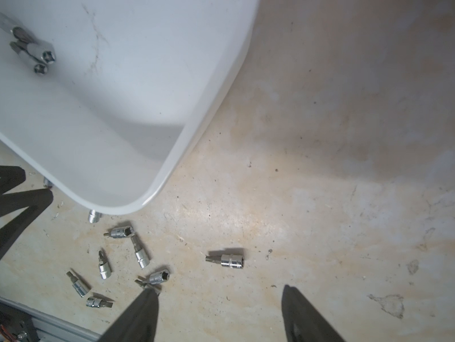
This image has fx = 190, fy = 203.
Tell me whether the white storage box at pixel 170,165 is left or right of the end effector.
Left.
how far ahead of the gripper tips is the white storage box at pixel 170,165 along its axis
I need it in cm.
About 2.6 cm.
My hand camera: how far up or down to the white storage box at pixel 170,165 from my aim in cm?
5.1 cm up.
